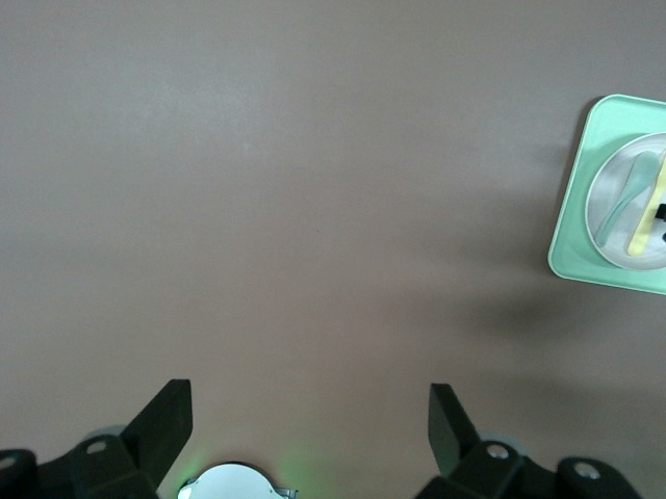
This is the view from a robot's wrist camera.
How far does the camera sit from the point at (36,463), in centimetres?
10.4
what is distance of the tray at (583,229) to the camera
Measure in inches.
23.3
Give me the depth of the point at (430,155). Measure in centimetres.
57.5
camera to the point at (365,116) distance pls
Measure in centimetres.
56.5
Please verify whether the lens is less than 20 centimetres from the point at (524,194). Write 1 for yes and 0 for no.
0
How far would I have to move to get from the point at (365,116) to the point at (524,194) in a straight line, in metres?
0.258
